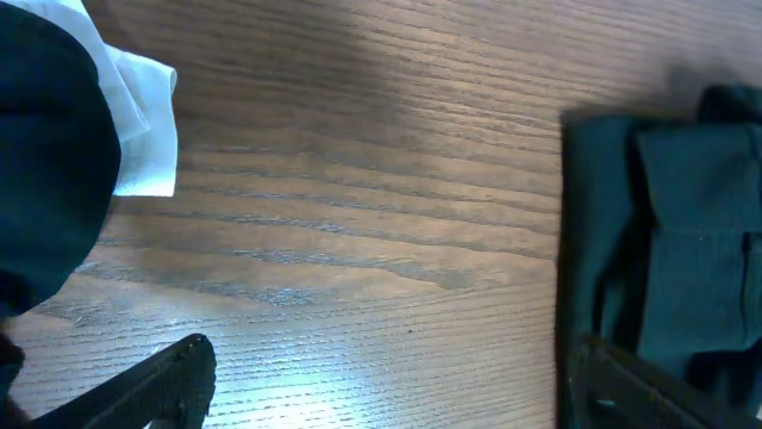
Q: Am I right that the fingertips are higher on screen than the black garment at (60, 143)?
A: No.
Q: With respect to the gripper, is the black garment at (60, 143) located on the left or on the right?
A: Measured against the claw, the black garment at (60, 143) lies left.
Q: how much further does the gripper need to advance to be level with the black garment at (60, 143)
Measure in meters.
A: For the fingertips to be even with the black garment at (60, 143), the arm must advance 0.040 meters.
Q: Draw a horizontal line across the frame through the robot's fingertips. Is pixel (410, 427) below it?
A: Yes.
